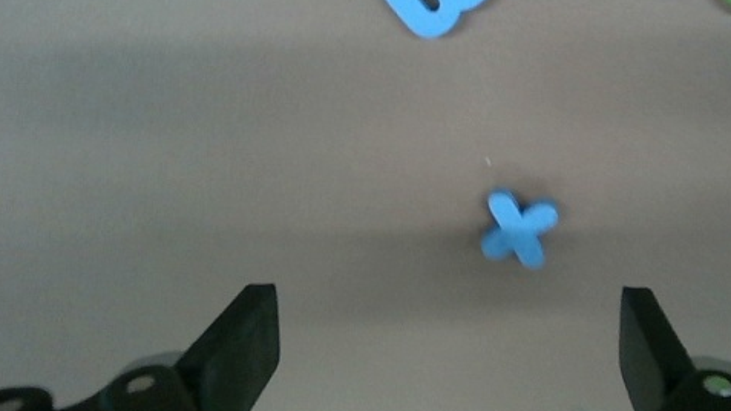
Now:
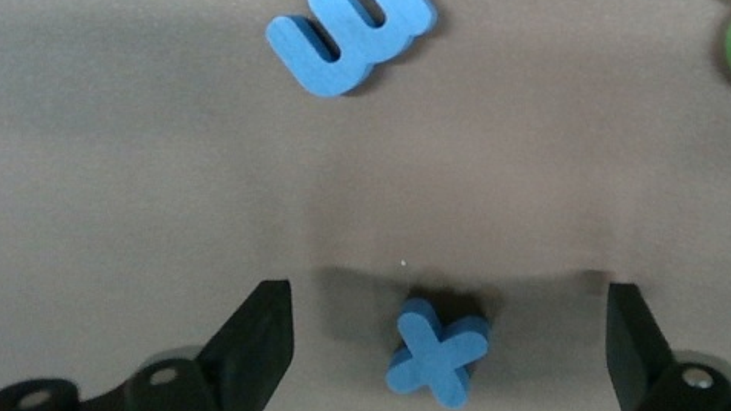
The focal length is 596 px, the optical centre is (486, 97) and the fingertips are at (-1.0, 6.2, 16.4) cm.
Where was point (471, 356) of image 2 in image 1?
[546, 225]
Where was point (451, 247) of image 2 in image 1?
[524, 146]
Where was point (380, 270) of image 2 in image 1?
[471, 168]
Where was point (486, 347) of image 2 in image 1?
[557, 219]
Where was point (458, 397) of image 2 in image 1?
[537, 255]
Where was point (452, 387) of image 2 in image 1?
[532, 248]
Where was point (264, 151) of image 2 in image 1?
[381, 83]
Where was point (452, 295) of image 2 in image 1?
[527, 183]
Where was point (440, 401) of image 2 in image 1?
[523, 259]
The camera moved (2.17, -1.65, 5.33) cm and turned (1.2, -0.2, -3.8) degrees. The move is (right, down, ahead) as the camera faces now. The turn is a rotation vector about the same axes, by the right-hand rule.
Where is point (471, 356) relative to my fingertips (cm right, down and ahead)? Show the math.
Match in image 1: (546, 225)
Lens distortion: small
Corrected for the turn = (546, 225) rotated by (-1.2, 0.2, 3.8) degrees = (539, 242)
Shift in y = 242 - 356 = -114 px
Pixels from centre = 242 - 97 = 145 px
Depth = (focal length × move down - pixels from centre × move ahead) / shift = (596 × (-1.65) - 145 × 5.33) / (-114) = (-983.4 - 772.85) / (-114) = -1756.25 / (-114) = 15.4 cm
Right of the camera = (x - centre x) × depth / focal length = (471 - 486) × 15.4 / 596 = -0.4 cm
Down from the camera = (y - centre y) × depth / focal length = (356 - 97) × 15.4 / 596 = 6.7 cm
From the fingertips = (right, down, depth) - fingertips = (-0.4, 6.7, 15.4) - (-1.0, 6.2, 16.4) = (0.6, 0.5, -1.0) cm
If I closed now, would that point be between the fingertips? yes
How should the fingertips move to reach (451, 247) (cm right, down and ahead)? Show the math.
Match in image 1: (524, 146)
Lens distortion: small
Corrected for the turn = (524, 146) rotated by (-1.2, 0.2, 3.8) degrees = (522, 161)
Shift in y = 161 - 247 = -86 px
Pixels from centre = 161 - 97 = 64 px
Depth = (focal length × move down - pixels from centre × move ahead) / shift = (596 × (-1.65) - 64 × 5.33) / (-86) = (-983.4 - 341.12) / (-86) = -1324.52 / (-86) = 15.4 cm
Right of the camera = (x - centre x) × depth / focal length = (451 - 486) × 15.4 / 596 = -0.9 cm
Down from the camera = (y - centre y) × depth / focal length = (247 - 97) × 15.4 / 596 = 3.9 cm
From the fingertips = (right, down, depth) - fingertips = (-0.9, 3.9, 15.4) - (-1.0, 6.2, 16.4) = (0.1, -2.3, -1.0) cm
If I closed now, would that point be between the fingertips? no
